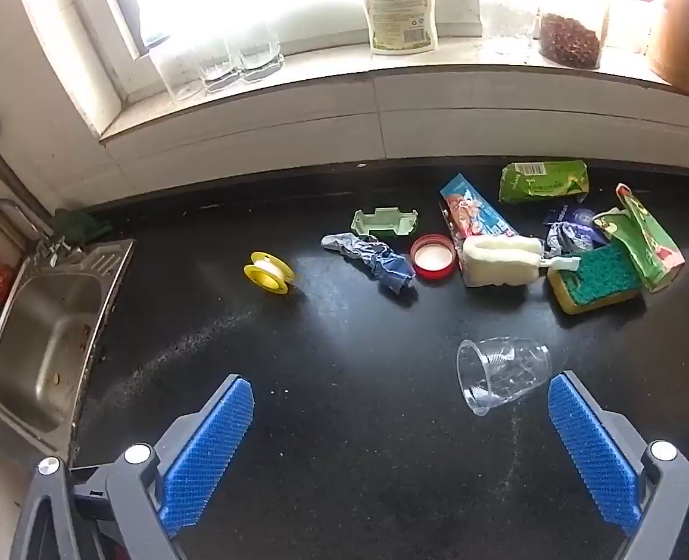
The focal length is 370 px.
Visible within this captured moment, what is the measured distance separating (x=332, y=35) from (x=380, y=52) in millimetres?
81

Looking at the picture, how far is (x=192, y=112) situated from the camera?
16.97 inches

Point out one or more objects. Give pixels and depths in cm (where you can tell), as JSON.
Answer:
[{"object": "cup", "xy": [503, 373]}, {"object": "counter", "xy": [336, 483], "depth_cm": 30.6}]

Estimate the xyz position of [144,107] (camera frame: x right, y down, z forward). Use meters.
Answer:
(-0.331, -0.269, 0.478)

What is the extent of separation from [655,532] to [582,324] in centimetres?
35.1

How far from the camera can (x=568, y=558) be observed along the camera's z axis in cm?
21.0

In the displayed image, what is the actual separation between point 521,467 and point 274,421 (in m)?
0.244

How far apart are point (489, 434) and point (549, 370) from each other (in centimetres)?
8.6

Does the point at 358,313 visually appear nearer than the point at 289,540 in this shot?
No

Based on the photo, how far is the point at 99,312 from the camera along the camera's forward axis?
0.489m

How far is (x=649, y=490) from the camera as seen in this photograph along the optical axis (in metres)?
0.048

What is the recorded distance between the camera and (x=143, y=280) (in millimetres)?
513

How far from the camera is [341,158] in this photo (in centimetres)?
47.5

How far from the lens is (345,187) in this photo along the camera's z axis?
49.9cm

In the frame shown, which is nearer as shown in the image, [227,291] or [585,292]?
[585,292]

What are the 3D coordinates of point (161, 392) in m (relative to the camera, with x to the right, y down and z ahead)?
(-0.231, 0.137, 0.398)

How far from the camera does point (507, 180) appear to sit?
39.6cm
